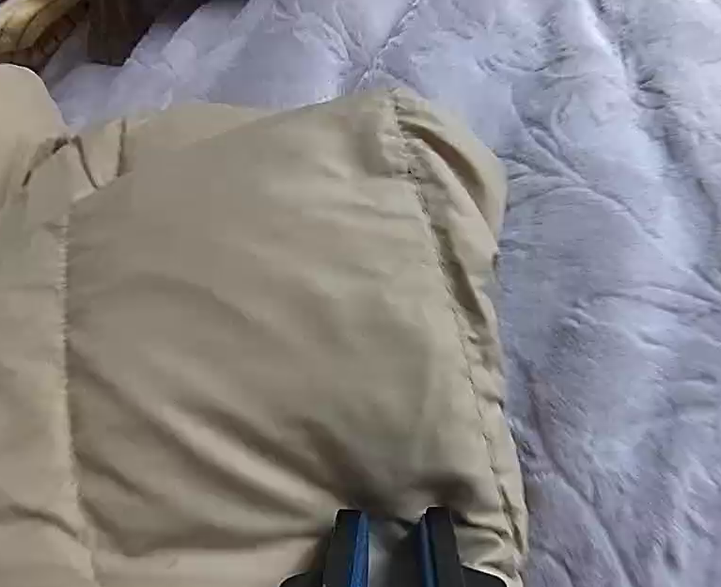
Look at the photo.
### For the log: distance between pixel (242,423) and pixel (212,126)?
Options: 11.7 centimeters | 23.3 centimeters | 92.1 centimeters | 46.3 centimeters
11.7 centimeters

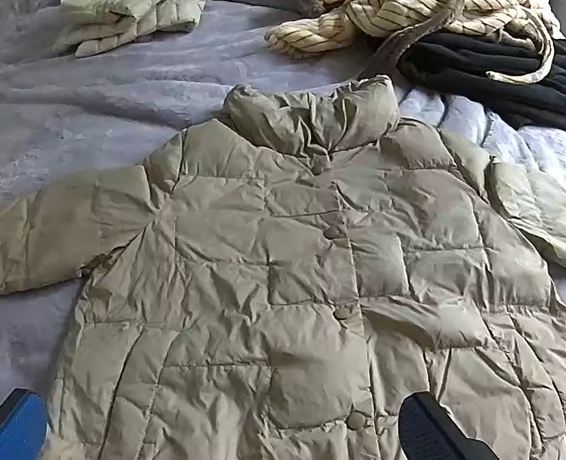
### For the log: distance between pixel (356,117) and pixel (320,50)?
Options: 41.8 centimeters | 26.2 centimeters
26.2 centimeters

